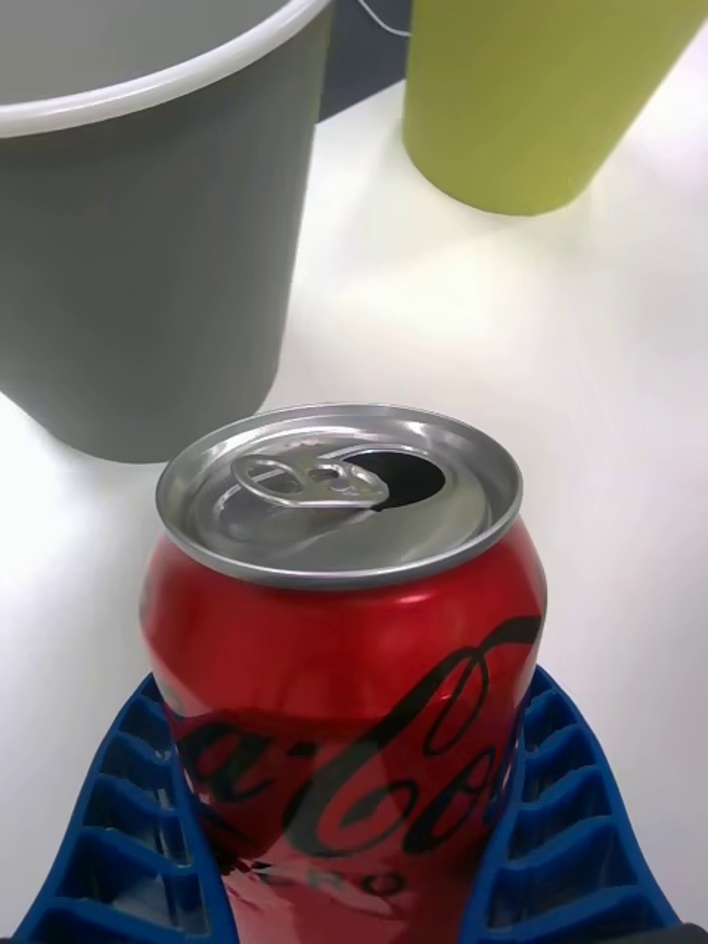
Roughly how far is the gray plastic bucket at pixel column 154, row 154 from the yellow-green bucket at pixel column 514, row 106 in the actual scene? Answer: Best guess: 30.1 cm.
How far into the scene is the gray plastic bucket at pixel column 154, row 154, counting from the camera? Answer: That's 13.9 cm.
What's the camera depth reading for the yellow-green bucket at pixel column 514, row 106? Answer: Depth: 35.4 cm.
